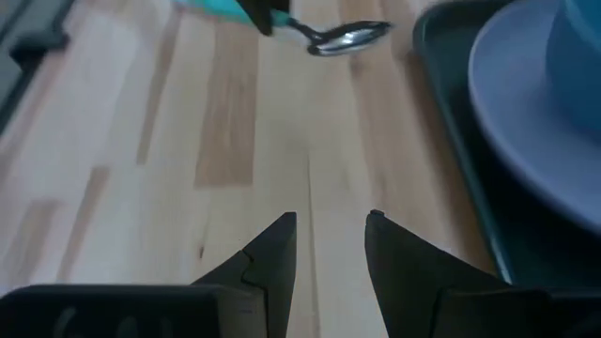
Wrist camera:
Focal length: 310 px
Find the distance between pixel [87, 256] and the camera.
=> 0.212 meters.
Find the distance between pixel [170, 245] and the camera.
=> 0.211 meters.
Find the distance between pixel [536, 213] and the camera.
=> 0.201 meters.
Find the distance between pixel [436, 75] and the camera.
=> 0.247 meters.
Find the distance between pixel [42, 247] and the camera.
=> 0.218 meters.
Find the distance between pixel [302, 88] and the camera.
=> 0.277 meters.
